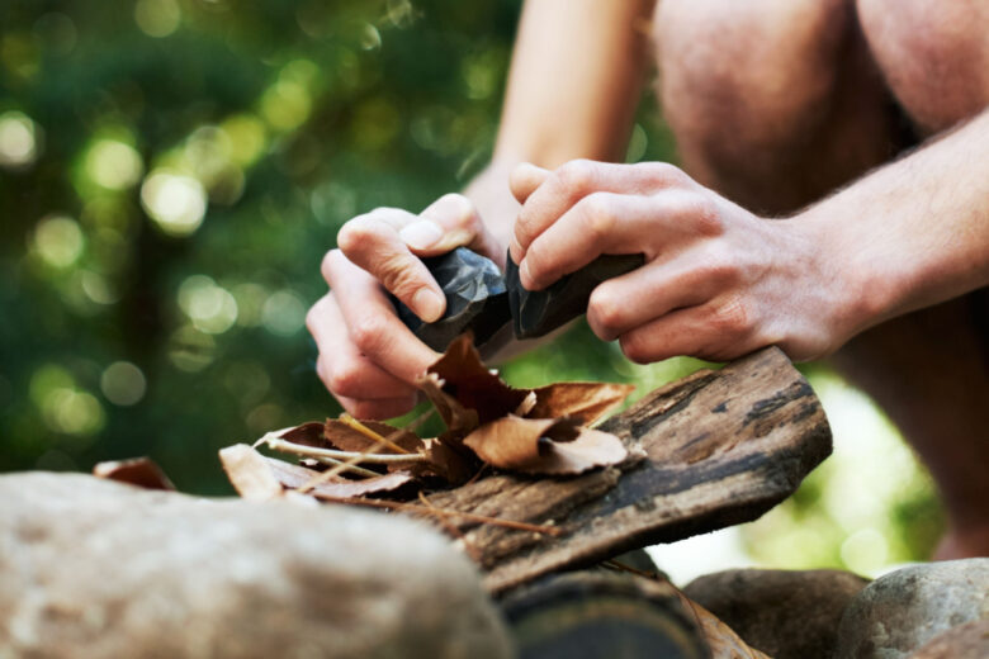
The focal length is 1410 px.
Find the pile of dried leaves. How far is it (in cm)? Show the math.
Position in the image: (444, 456)
Endpoints: (227, 472), (623, 399)
Size in the image = √((623 − 227)² + (472 − 399)²) = 403 px
True size ≈ 15.6 cm
Distance = focal length × true size / size in the image = 1410 × 15.6 / 403 = 54.6 cm
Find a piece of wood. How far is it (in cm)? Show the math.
Position in the image: (673, 484)
Endpoints: (476, 549), (818, 404)
Size in the image = √((818 − 476)² + (549 − 404)²) = 371 px
True size ≈ 13.9 cm
Distance = focal length × true size / size in the image = 1410 × 13.9 / 371 = 52.8 cm
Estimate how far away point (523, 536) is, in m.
0.505
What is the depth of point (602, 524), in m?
0.511
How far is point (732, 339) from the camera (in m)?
0.586
